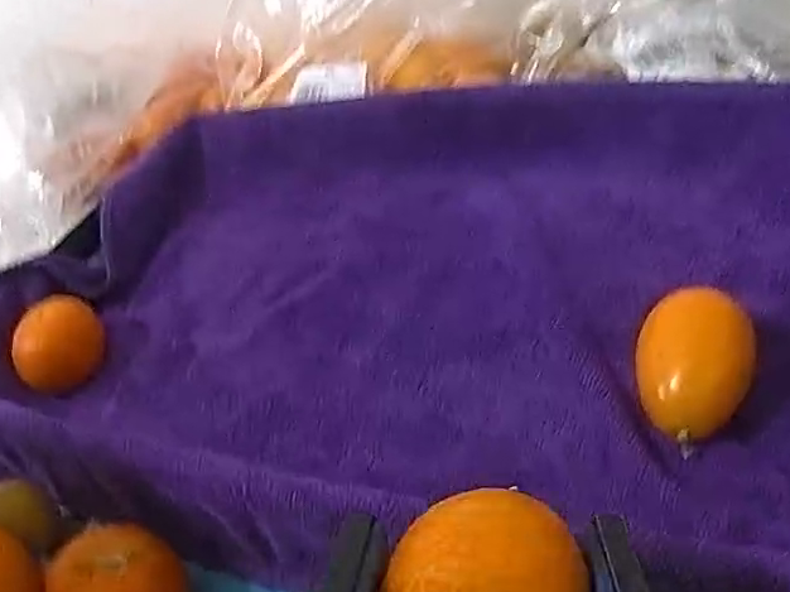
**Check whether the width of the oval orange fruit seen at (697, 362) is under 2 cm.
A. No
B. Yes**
A.

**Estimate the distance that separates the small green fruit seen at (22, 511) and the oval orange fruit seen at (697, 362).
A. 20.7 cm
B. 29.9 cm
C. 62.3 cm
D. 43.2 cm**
A.

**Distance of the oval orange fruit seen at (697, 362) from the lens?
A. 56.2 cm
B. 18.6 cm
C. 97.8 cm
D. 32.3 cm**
B.

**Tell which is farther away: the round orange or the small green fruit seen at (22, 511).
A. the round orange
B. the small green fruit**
A.

